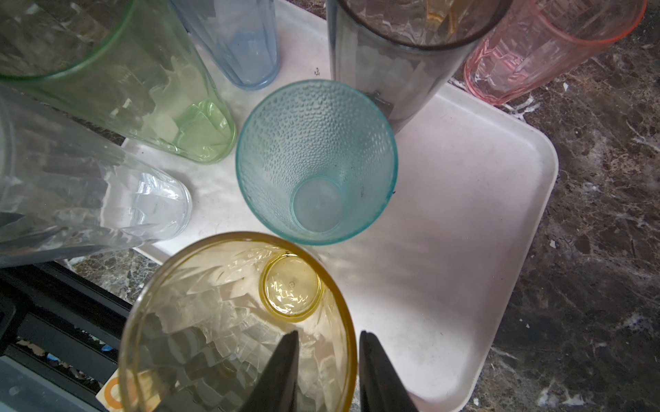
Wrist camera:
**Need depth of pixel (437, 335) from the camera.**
Maybe 21.7 cm.

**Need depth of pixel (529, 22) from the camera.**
Maybe 15.9 cm.

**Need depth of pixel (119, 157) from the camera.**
Maybe 14.8 cm.

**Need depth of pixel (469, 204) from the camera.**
Maybe 22.9 cm.

